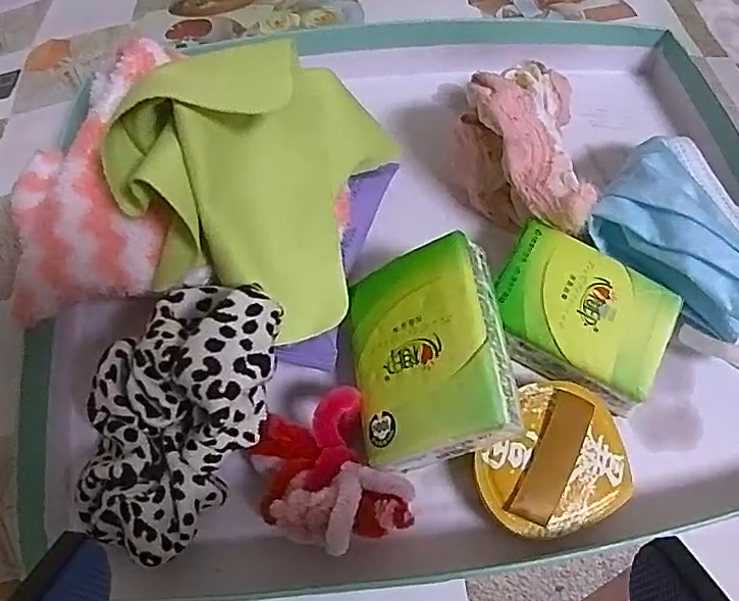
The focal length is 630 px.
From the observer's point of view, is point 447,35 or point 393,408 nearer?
point 393,408

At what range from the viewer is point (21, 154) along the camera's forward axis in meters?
0.284

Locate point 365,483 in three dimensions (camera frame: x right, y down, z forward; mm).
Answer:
(-1, 54, 180)

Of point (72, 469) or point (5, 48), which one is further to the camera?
point (5, 48)

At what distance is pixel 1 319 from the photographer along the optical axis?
236 millimetres

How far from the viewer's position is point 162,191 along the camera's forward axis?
173 mm

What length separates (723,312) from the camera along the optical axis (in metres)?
0.196

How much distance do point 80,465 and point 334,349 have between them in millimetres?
102

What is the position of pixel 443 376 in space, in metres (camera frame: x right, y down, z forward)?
(0.021, 0.022, 0.178)

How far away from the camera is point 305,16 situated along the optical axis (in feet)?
1.073

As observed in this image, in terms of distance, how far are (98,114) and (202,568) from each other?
154 mm

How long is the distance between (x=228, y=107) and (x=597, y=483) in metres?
0.161

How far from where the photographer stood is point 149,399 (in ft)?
0.596

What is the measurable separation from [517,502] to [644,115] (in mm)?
211

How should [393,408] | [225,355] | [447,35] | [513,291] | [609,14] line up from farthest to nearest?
1. [609,14]
2. [447,35]
3. [513,291]
4. [393,408]
5. [225,355]

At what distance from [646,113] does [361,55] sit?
5.75 inches

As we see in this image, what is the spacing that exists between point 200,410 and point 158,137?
8.3 cm

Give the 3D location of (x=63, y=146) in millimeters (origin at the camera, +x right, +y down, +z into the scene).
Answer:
(-154, -80, 284)

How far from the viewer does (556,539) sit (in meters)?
0.187

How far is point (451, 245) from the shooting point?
19.3 cm

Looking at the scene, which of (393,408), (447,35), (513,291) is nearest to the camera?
(393,408)

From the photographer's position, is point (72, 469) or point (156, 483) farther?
point (72, 469)

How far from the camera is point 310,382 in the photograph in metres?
0.216
